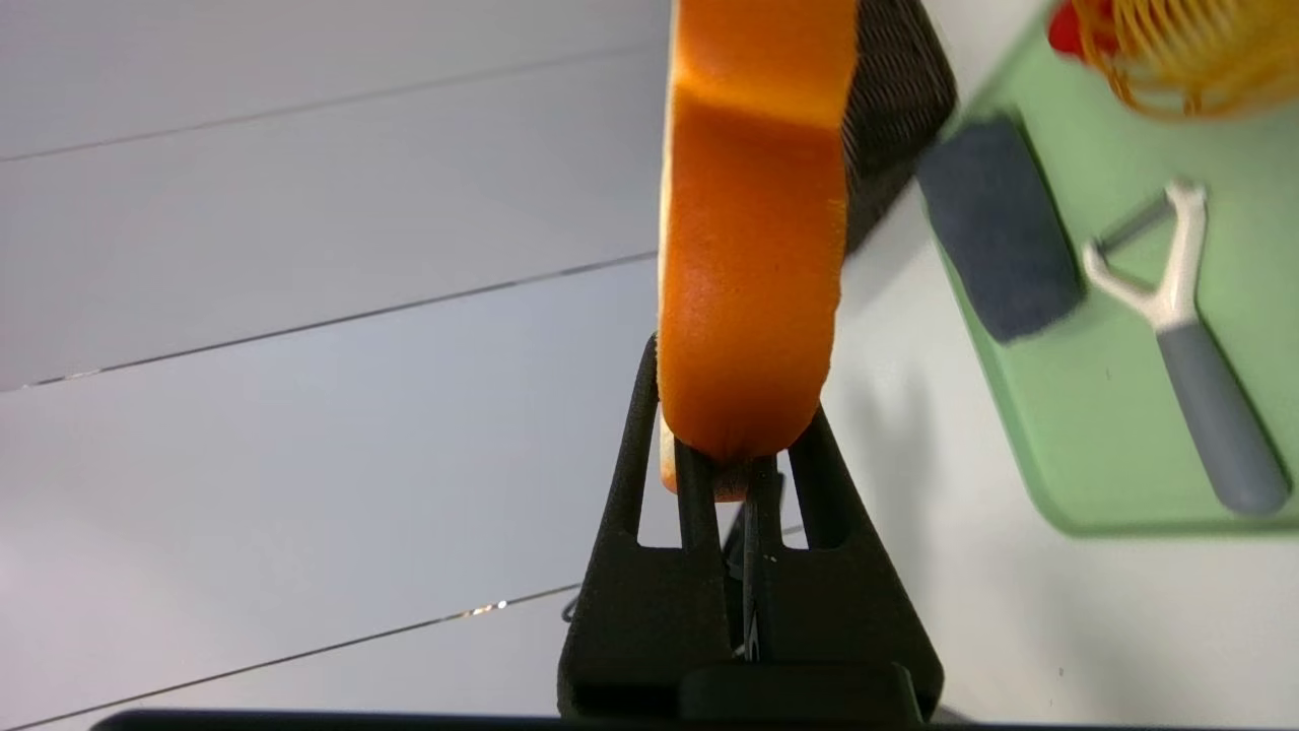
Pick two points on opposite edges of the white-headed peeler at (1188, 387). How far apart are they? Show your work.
Real size ~ 13.6 cm
Endpoints: (1139, 212), (1221, 502)
Size in the image = sqrt((1221 - 1139)**2 + (502 - 212)**2) = 301 px
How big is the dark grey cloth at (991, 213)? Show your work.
Real size ~ 12.3 cm
Endpoints: (957, 133), (1041, 329)
Size in the image = sqrt((1041 - 957)**2 + (329 - 133)**2) = 213 px
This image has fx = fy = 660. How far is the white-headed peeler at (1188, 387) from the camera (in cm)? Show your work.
Distance from the camera = focal length * real size / size in the image = 660 * 13.6 / 301 = 29.8 cm
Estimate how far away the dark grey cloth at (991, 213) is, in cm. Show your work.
Distance from the camera = focal length * real size / size in the image = 660 * 12.3 / 213 = 38.1 cm
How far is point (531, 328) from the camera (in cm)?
88.1
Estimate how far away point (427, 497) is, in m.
0.826
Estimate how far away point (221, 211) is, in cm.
71.0
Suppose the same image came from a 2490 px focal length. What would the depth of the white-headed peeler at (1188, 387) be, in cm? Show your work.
Distance from the camera = focal length * real size / size in the image = 2490 * 13.6 / 301 = 112.5 cm
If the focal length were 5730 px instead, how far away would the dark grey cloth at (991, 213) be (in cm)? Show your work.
Distance from the camera = focal length * real size / size in the image = 5730 * 12.3 / 213 = 330.9 cm
